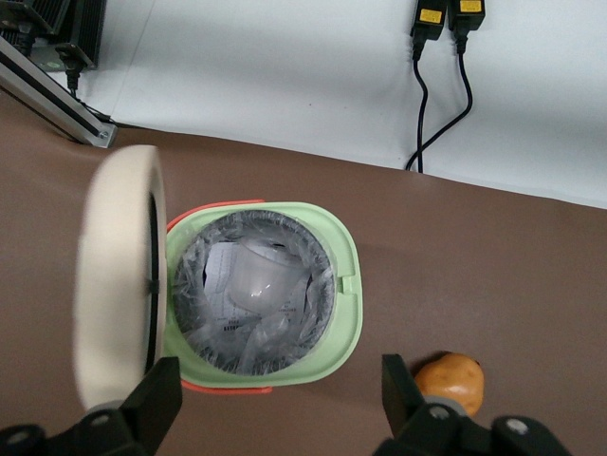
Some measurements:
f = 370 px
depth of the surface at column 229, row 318 30.4 centimeters
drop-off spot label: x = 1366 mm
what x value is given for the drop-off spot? 1366 mm
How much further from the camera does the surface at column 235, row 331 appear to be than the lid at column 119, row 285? 10.5 centimeters
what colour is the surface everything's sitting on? It's brown.
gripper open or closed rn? It's open, with the two black fingers well apart.
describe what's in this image An overhead view of a brown surface with an open green bin lined with a grey plastic bag and holding some whitish rubbish, its cream lid standing open, a small orange-brown round object by the black gripper, and black cables on a white surface behind.
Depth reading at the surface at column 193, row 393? 46.2 centimeters
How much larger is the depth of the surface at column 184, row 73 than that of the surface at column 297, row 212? 24.1 centimeters
